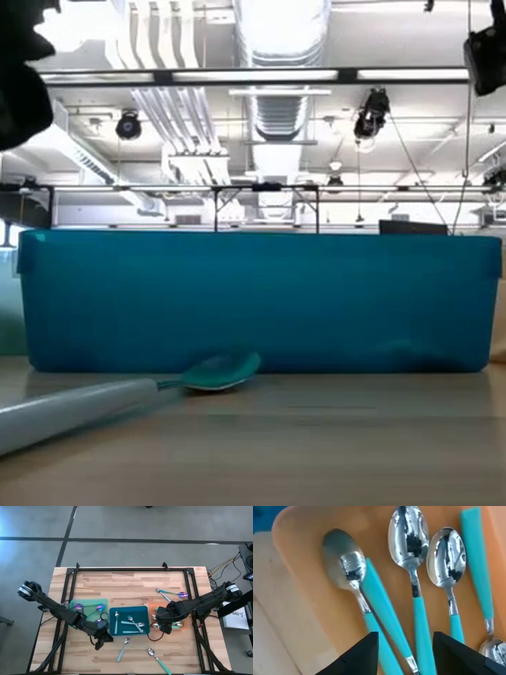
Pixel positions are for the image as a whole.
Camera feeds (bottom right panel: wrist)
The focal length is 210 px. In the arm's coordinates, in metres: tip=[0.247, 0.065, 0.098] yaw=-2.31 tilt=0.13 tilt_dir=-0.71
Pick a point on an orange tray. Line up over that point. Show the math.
Orange tray: pixel (305, 534)
Going straight down, the gripper lands at: (403, 604)
Error right in the image: about -0.092 m
Error up in the image: about 0.068 m
Image right, in the arm's axes = (cos(yaw), sin(yaw)) = (cos(-2.31), sin(-2.31)) = (-0.674, -0.739)
Image up, in the arm's axes = (-sin(yaw), cos(yaw)) = (0.739, -0.674)
Move = error right * image right + error up * image up = -0.092 * (-0.674, -0.739) + 0.068 * (0.739, -0.674) = (0.112, 0.022) m
Target = tip + move = (0.247, 0.065) + (0.112, 0.022) = (0.359, 0.087) m
Length of the move = sqrt(0.112^2 + 0.022^2) = 0.114 m
Already lined up (within 0.02 m)? 0.114 >= 0.02, so no
